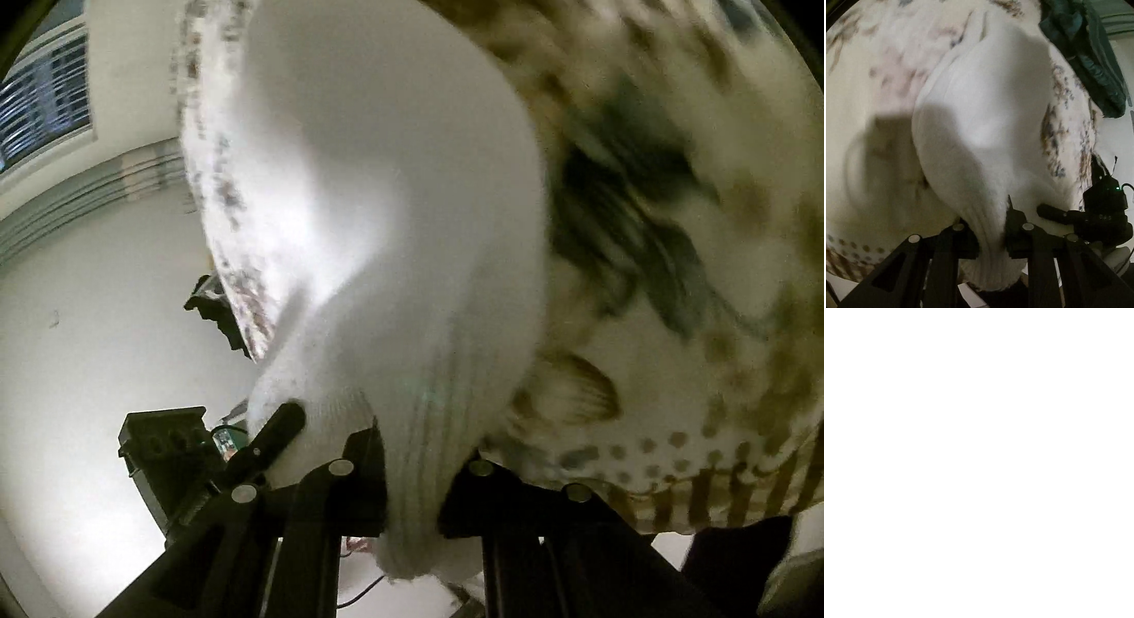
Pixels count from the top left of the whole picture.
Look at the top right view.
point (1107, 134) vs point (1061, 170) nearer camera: point (1061, 170)
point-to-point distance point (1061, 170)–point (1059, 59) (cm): 44.4
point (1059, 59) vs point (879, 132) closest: point (879, 132)
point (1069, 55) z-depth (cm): 44.1
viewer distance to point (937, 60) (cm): 16.0
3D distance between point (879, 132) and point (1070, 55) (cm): 72.0
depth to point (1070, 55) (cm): 43.7
